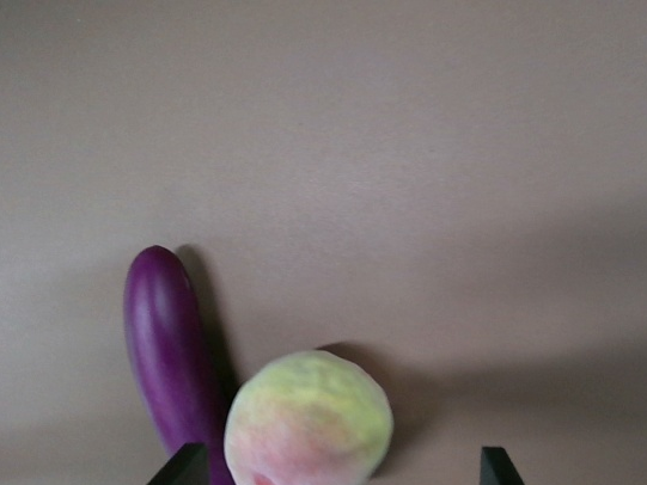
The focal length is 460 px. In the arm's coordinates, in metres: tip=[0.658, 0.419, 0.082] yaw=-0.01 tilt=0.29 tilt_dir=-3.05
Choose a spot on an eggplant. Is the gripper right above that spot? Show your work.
Eggplant: pixel (175, 373)
Where the gripper would land: (385, 403)
Error right in the image ≈ -0.104 m
Error up in the image ≈ 0.009 m
Image right, in the arm's axes = (cos(yaw), sin(yaw)) = (cos(-0.01), sin(-0.01)) = (1.000, -0.010)
Image up, in the arm's axes = (-sin(yaw), cos(yaw)) = (0.010, 1.000)
Move = error right * image right + error up * image up = -0.104 * (1.000, -0.010) + 0.009 * (0.010, 1.000) = (-0.104, 0.010) m
Goal = tip + move = (0.658, 0.419) + (-0.104, 0.010) = (0.554, 0.429) m
Length of the move = sqrt((-0.104)^2 + 0.010^2) = 0.104 m
Lined up (within 0.02 m)? 0.104 >= 0.02, so no
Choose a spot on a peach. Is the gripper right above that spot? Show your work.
Peach: pixel (310, 423)
Where the gripper would land: (385, 403)
Error right in the image ≈ -0.024 m
Error up in the image ≈ 0.000 m
Image right, in the arm's axes = (cos(yaw), sin(yaw)) = (cos(-0.01), sin(-0.01)) = (1.000, -0.010)
Image up, in the arm's axes = (-sin(yaw), cos(yaw)) = (0.010, 1.000)
Move = error right * image right + error up * image up = -0.024 * (1.000, -0.010) + 0.000 * (0.010, 1.000) = (-0.024, 0.000) m
Goal = tip + move = (0.658, 0.419) + (-0.024, 0.000) = (0.634, 0.419) m
Length of the move = sqrt((-0.024)^2 + 0.000^2) = 0.024 m
Lined up (within 0.02 m)? 0.024 >= 0.02, so no
